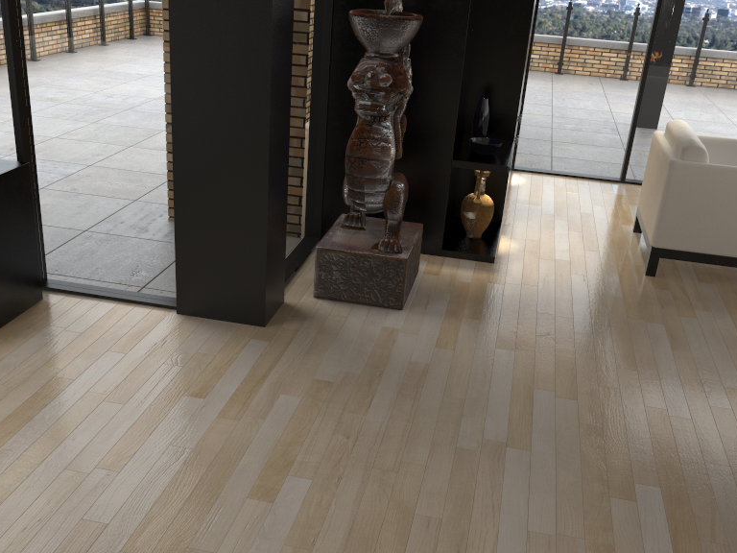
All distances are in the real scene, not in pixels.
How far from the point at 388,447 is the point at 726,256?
3.05m

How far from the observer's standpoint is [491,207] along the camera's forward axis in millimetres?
5756

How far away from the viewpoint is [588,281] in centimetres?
535

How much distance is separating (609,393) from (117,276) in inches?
103

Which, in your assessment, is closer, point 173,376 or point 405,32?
point 173,376

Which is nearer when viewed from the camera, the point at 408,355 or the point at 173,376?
the point at 173,376

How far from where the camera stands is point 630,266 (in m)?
5.67

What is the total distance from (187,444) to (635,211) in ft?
15.6

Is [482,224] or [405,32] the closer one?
[405,32]

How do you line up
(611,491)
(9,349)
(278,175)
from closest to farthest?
(611,491) < (9,349) < (278,175)

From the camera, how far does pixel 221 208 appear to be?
419 centimetres

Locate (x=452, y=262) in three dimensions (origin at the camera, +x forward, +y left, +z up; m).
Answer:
(5.50, -0.54, 0.09)

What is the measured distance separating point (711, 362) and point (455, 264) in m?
1.70

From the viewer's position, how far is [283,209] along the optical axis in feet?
14.6

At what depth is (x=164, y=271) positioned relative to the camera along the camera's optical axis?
14.7 feet

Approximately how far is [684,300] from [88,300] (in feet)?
11.4

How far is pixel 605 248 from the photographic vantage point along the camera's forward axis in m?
5.99

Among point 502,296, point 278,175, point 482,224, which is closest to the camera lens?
point 278,175

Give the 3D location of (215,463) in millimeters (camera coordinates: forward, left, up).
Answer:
(3202, 589, -718)

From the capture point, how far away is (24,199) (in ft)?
13.9

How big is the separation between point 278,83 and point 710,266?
3.33 metres

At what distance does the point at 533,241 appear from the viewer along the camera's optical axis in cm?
602

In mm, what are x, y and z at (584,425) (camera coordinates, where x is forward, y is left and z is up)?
(3683, -943, -651)
